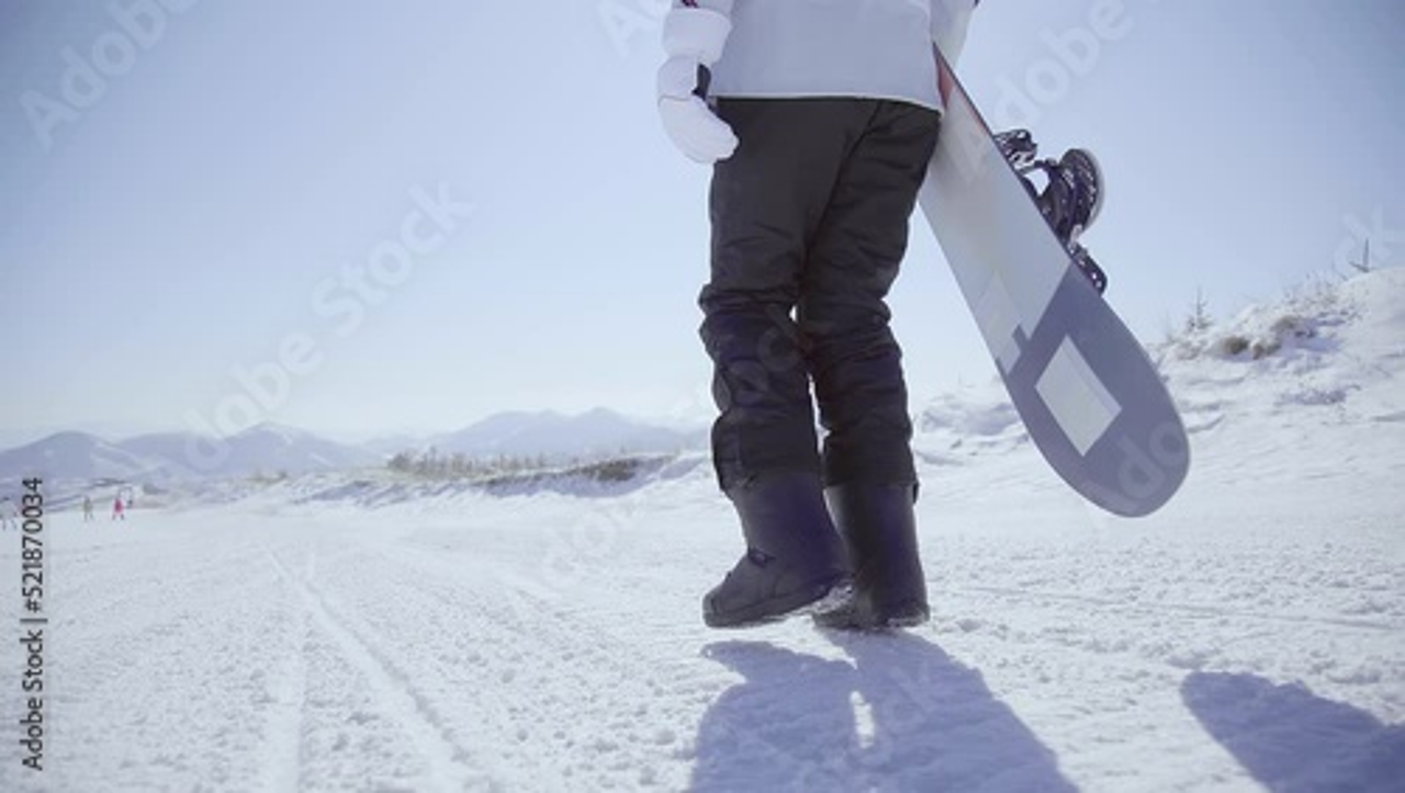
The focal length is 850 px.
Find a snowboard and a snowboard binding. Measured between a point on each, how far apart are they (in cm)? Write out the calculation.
Snowboard: at (1049, 324), depth ≈ 164.4 cm
Snowboard binding: at (1060, 195), depth ≈ 173.6 cm
Offset across the image ≈ 27.9 cm
Depth offset = 173.6 - 164.4 = 9.2 cm
Straight-line distance = √(offset across the image² + depth offset²) = √(27.9² + 9.2²) = 29.4 cm
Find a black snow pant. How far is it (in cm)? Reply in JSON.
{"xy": [813, 285], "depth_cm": 158.2}
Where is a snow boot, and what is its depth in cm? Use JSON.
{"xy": [782, 555], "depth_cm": 131.0}
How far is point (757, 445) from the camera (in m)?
1.409
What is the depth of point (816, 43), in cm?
152.1
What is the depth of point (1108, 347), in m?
1.521
